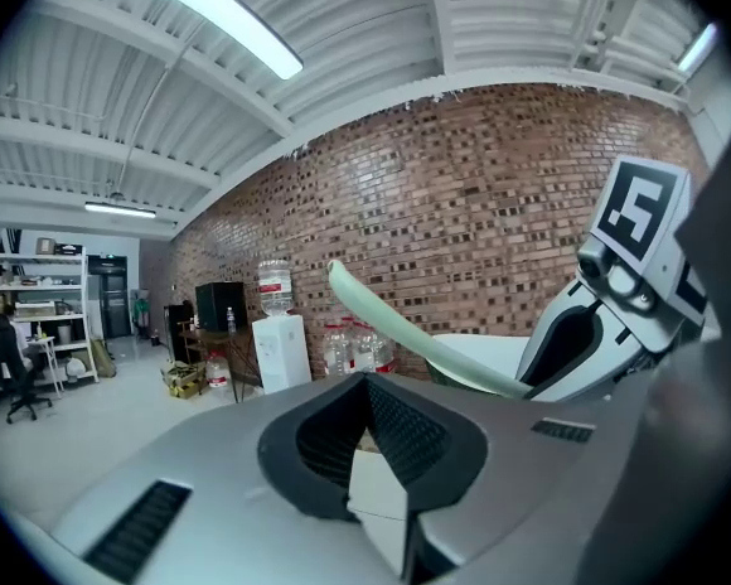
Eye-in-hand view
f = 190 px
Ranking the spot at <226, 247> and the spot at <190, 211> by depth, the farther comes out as the spot at <190, 211>.
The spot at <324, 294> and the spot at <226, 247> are 1.60 meters apart.
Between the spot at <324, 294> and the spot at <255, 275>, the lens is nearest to the spot at <324, 294>.
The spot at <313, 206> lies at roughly 1.51 meters from the camera.
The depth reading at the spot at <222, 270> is 2.09 meters.
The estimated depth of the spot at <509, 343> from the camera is 0.97 meters.
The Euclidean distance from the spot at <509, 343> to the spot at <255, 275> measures 2.24 meters.
